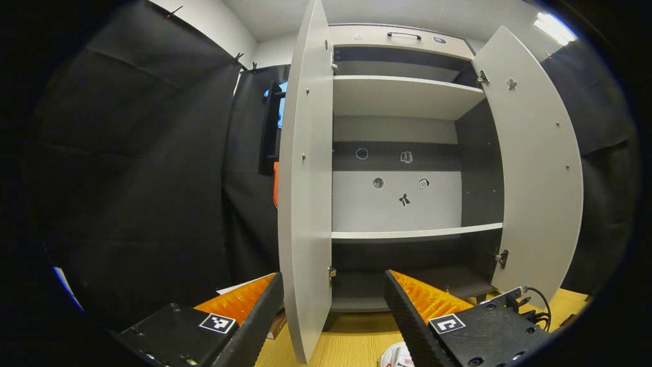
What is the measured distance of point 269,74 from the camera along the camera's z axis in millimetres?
960

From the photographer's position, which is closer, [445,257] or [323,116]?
[323,116]

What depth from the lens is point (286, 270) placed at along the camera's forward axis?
180mm

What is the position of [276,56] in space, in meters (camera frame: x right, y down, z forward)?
(-0.476, -1.310, 1.466)

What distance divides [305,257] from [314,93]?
25.6 centimetres

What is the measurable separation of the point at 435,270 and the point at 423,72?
0.779 meters

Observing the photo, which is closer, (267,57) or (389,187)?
(389,187)

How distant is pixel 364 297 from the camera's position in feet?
1.317

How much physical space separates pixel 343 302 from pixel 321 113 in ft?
1.470

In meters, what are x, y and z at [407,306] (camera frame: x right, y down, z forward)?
(0.046, 0.081, 0.090)

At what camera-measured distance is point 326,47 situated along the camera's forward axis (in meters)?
0.375

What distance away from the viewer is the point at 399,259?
591mm

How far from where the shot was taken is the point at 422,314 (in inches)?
3.11

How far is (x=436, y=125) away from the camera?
23.81 inches

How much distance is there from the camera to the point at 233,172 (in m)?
0.896

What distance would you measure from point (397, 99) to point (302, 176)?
1.576 feet

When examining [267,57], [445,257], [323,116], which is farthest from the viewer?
[267,57]

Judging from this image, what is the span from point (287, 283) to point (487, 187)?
1.879 feet

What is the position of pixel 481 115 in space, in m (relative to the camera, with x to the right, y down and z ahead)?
(0.467, -0.241, 0.450)

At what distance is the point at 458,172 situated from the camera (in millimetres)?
581

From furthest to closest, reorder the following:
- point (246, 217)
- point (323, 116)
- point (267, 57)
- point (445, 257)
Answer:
point (267, 57), point (246, 217), point (445, 257), point (323, 116)

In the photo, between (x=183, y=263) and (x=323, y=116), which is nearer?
(x=323, y=116)

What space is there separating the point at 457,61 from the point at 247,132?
3.151 ft
